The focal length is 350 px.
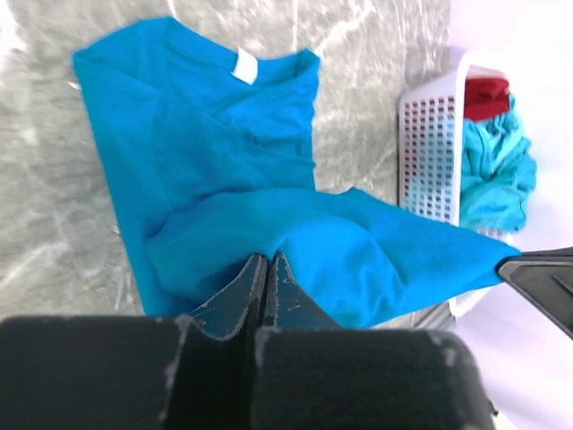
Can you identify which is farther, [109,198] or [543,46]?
[543,46]

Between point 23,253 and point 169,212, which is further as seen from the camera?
point 169,212

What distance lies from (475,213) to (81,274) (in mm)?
519

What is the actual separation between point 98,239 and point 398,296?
21.0 cm

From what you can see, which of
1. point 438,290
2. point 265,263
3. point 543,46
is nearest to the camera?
point 265,263

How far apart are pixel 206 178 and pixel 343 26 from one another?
0.260 m

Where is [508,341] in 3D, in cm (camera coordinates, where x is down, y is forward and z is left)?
(24.9, 69.5, -44.9)

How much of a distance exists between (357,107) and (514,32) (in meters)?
0.345

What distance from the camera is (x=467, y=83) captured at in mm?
505

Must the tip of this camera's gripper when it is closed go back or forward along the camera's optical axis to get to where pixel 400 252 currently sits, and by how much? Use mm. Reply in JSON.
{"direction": "forward", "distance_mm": 62}

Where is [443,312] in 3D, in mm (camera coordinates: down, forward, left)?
(197, 725, -330)

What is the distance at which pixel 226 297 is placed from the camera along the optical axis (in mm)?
93

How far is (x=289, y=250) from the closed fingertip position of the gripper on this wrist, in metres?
0.009

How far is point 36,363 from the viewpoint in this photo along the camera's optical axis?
0.031 meters

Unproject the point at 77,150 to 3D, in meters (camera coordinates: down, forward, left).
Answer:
(-0.046, 0.238, 0.142)

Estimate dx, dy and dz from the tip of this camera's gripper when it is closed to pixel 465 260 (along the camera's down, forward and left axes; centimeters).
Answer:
(1.0, 7.8, -12.3)

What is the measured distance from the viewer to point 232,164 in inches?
12.13

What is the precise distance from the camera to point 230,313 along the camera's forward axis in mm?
82

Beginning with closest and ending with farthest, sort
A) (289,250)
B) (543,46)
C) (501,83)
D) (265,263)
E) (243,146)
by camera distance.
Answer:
(265,263) → (289,250) → (243,146) → (501,83) → (543,46)

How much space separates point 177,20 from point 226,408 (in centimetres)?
29.5

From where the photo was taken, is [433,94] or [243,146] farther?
[433,94]

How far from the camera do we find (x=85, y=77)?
0.230m

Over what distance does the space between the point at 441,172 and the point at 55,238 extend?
0.426 metres

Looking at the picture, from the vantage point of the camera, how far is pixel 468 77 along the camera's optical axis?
503mm

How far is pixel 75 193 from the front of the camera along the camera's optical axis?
240 mm

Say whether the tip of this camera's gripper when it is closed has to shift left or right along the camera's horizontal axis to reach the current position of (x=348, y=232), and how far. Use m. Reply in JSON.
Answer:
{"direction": "right", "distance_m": 0.037}

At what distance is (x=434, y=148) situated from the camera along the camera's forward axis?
45.7 cm
